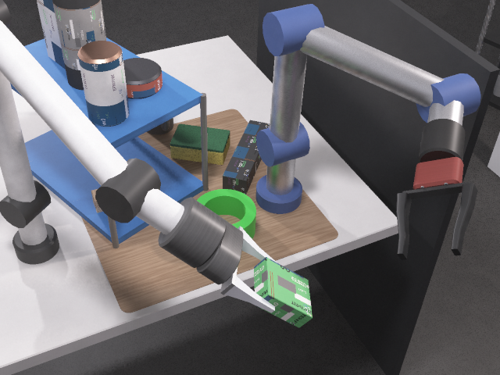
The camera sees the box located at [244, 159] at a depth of 126.1 centimeters.
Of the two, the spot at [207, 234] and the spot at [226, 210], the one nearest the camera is the spot at [207, 234].
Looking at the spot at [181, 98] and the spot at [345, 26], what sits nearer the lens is the spot at [181, 98].
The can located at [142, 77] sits 107.3 centimeters from the camera.
